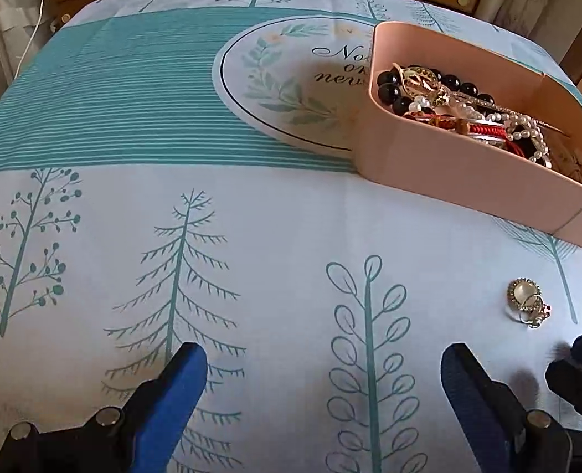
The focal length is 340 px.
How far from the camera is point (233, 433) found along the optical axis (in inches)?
4.49

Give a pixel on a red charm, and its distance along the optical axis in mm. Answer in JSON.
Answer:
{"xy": [527, 301], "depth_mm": 143}

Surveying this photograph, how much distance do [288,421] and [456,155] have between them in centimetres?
14.0

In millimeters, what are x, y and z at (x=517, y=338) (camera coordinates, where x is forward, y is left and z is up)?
(137, -113, -50)

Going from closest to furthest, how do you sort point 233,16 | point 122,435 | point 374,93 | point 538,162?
point 122,435 → point 538,162 → point 374,93 → point 233,16

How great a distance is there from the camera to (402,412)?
0.120 metres

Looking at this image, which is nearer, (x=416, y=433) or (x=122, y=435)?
(x=122, y=435)

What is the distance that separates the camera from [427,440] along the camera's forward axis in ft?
0.374

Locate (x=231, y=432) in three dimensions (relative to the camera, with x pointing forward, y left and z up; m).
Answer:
(0.114, 0.024, -0.075)

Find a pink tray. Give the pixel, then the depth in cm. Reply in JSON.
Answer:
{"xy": [467, 185], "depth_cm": 16.1}

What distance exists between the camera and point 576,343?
12.6 centimetres

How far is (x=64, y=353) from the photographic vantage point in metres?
0.123

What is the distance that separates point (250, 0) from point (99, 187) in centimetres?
26.9

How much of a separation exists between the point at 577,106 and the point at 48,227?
370 mm

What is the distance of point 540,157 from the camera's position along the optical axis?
0.169 metres

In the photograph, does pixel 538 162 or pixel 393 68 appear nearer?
pixel 538 162

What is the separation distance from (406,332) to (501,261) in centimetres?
7.3

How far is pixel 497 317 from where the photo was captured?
0.468 ft

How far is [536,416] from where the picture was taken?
60 mm
